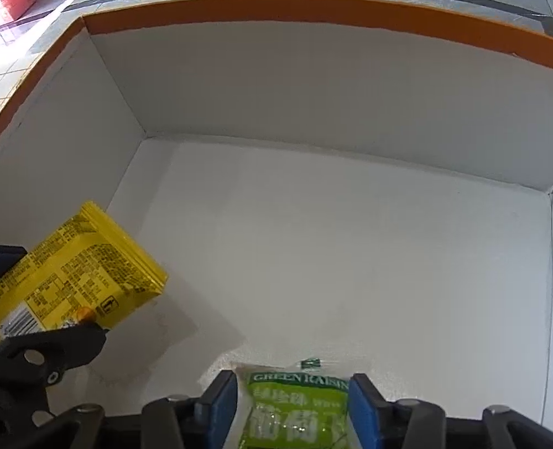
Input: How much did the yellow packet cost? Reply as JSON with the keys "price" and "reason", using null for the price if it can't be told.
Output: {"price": null, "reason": "The photo does not show what the packet cost."}
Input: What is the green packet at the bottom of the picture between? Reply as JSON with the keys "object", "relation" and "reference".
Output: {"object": "green packet", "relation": "between", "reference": "two blue-tipped gripper fingers"}
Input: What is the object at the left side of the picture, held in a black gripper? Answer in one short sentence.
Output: It is a yellow packet with a barcode and printed text on it.
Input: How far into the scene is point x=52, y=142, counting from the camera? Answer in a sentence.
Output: The depth is 207 millimeters.
